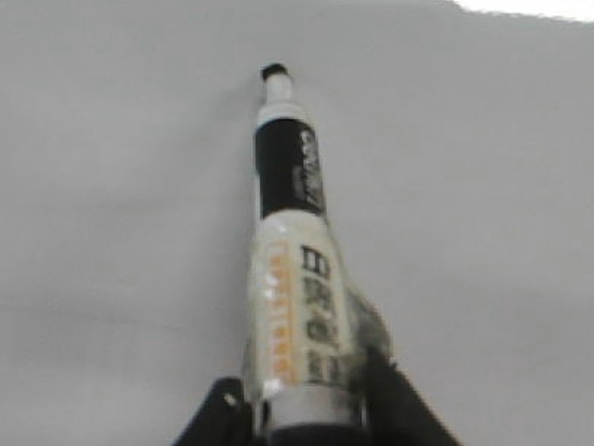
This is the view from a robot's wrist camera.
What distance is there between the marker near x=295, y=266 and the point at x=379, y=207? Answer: about 7.4 cm
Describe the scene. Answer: A white marker with a black band and black tip is held by dark gripper fingers at the bottom of the view. It has orange and dark printing on its body. The background is a plain, pale grey surface with a bright patch in the upper right corner.
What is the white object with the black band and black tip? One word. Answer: Marker
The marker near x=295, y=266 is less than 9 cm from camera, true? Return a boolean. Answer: false
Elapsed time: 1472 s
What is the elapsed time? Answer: The elapsed time is 1472 seconds.
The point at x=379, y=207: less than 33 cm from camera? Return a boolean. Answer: true
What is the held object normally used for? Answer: It is normally used for writing or drawing on a surface.
